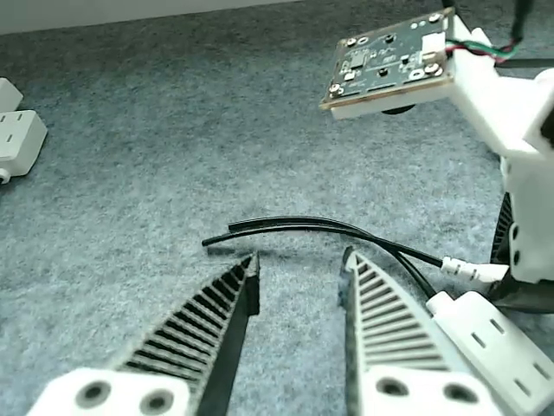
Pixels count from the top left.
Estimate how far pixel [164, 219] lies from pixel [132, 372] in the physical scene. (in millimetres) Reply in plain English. The vector from pixel [132, 372] to pixel [164, 219] has a length of 153 mm.
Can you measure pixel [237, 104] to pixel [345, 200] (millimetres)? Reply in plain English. The estimated distance from pixel [345, 200] to pixel [237, 104] is 113 mm.
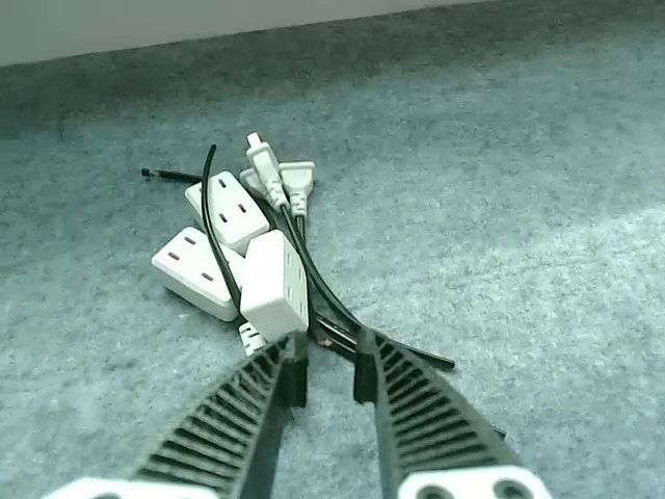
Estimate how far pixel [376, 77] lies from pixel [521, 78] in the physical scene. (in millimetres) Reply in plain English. The vector from pixel [521, 78] to pixel [376, 77] has a length of 117 mm.
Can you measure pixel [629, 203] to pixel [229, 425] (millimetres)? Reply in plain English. The estimated distance from pixel [229, 425] to pixel [629, 203] is 292 mm.
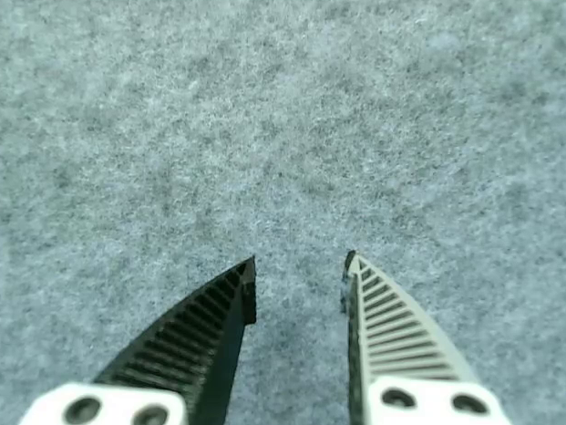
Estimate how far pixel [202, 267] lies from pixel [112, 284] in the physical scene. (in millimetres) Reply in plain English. The vector from pixel [112, 284] to pixel [202, 267] has a length of 30 mm.
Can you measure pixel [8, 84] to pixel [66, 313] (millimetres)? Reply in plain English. The estimated distance from pixel [66, 313] to pixel [8, 84] is 81 mm.
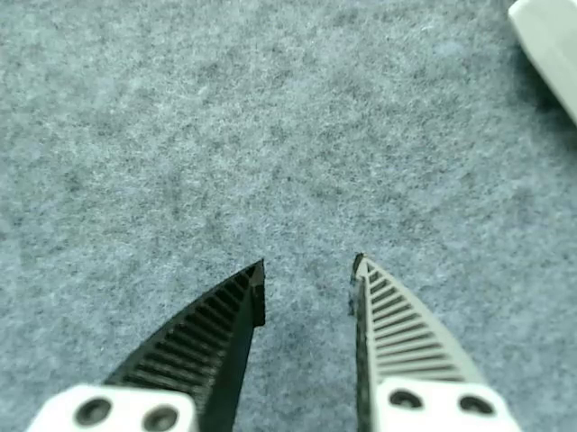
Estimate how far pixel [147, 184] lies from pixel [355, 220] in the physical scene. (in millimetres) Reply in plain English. The vector from pixel [355, 220] to pixel [147, 184] has a length of 72 mm.
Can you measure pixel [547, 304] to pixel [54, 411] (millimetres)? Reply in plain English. The estimated distance from pixel [54, 411] to pixel [547, 304] is 139 mm.
